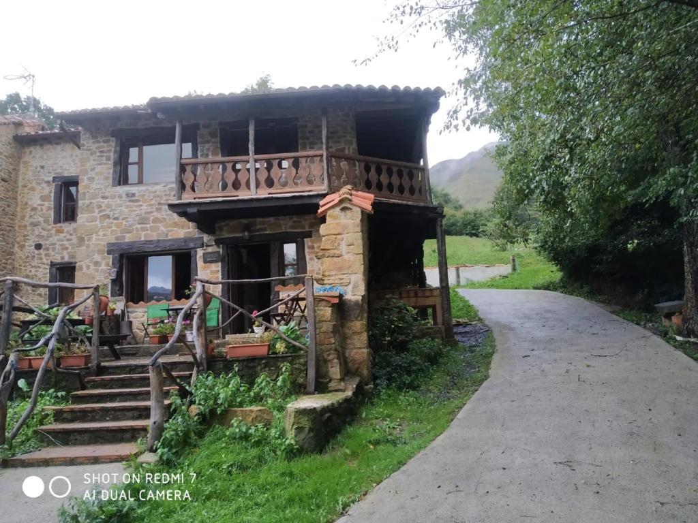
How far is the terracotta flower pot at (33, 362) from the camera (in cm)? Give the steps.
Opposite edges: (21, 362), (42, 362)
True size ≈ 26.0 cm
Apparent size = 42 - 21 = 21 px
Focal length ≈ 460 px
Distance = focal length · true size / apparent size = 460 · 26.0 / 21 = 569.5 cm
